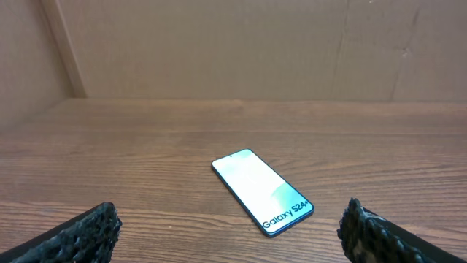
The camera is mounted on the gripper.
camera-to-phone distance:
306 mm
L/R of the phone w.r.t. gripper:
right
